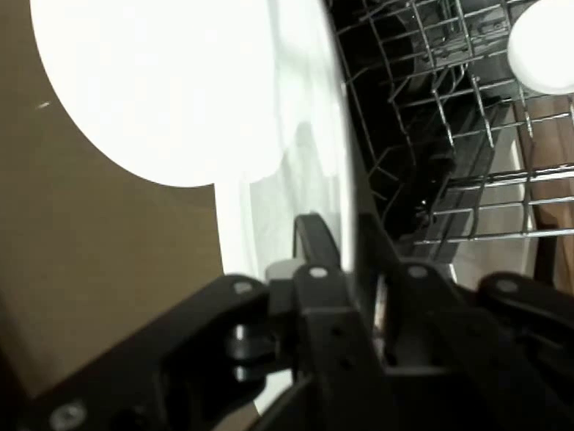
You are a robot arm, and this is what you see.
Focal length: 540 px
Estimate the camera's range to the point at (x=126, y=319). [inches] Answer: about 20.5 in
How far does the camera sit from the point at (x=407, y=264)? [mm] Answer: about 137 mm
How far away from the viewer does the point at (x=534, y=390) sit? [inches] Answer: about 3.4 in
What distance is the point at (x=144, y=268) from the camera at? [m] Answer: about 0.475 m
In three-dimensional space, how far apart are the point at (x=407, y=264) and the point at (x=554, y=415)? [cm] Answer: about 6.0 cm
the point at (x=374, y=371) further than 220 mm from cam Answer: no
